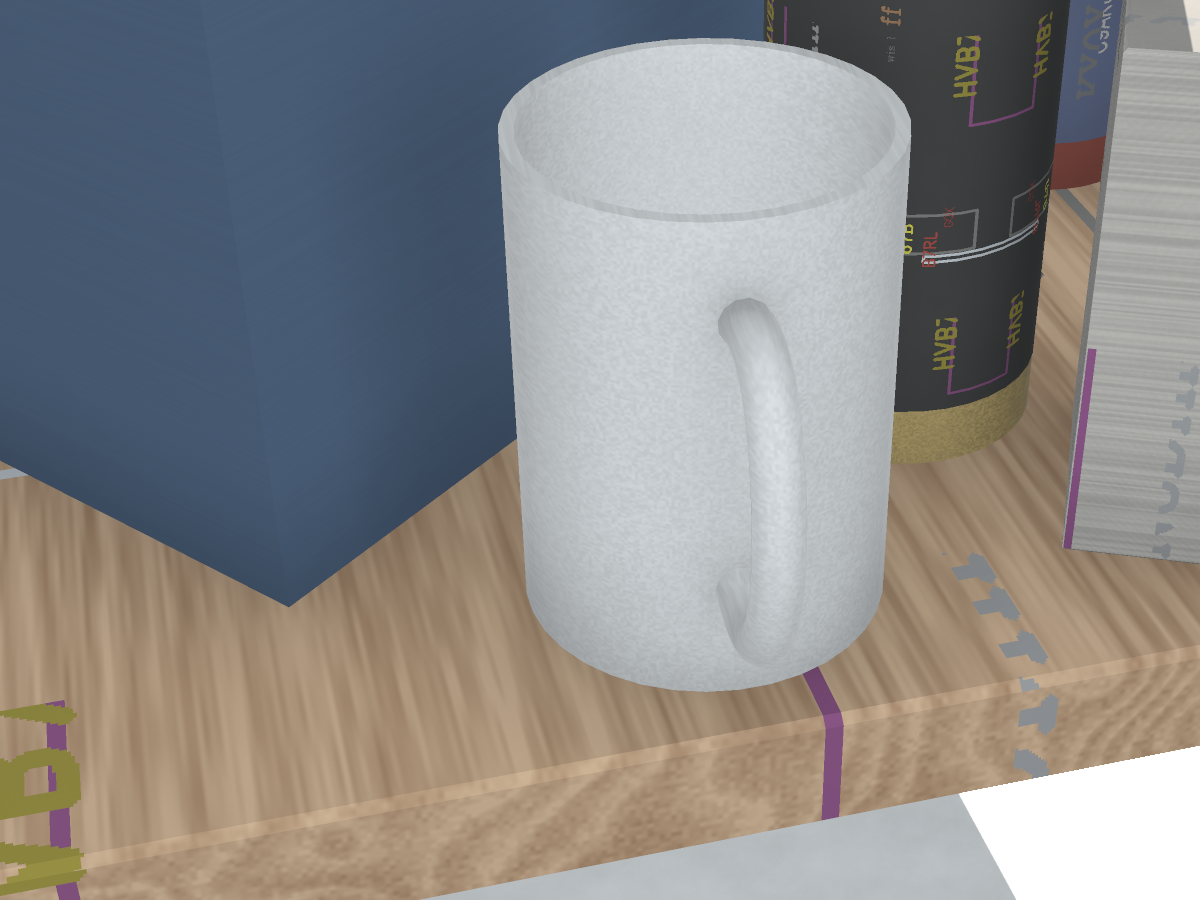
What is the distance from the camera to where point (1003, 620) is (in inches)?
17.68

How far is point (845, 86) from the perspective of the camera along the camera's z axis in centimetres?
42.2

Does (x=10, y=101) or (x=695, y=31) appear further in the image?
(x=695, y=31)

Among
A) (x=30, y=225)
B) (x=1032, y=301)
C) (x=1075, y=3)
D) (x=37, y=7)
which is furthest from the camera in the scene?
(x=1075, y=3)

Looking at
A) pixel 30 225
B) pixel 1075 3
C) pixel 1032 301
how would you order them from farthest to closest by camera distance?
1. pixel 1075 3
2. pixel 1032 301
3. pixel 30 225

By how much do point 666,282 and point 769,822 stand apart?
0.413 ft

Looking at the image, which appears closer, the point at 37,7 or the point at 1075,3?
the point at 37,7

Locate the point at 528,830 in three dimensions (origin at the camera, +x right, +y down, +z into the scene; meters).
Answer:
(-0.014, 0.077, 0.422)

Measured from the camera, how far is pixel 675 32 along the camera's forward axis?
50.8 cm

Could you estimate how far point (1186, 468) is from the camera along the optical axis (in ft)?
1.473

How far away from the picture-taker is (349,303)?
44.2 cm

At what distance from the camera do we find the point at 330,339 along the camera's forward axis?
0.441 m

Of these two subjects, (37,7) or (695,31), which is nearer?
(37,7)

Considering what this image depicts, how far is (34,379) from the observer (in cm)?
48.0

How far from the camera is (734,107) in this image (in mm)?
440

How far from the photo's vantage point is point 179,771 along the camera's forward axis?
0.418 m

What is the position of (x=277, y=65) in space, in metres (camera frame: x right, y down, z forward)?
(-0.062, -0.074, 0.400)

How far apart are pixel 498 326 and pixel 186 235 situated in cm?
9.4

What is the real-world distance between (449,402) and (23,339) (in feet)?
0.321

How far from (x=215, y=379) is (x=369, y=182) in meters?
0.052

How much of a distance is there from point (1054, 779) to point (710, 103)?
118.7 cm

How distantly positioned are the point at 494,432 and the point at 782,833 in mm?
1051

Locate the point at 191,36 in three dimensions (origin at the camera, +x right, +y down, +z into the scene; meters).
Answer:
(-0.075, -0.076, 0.385)
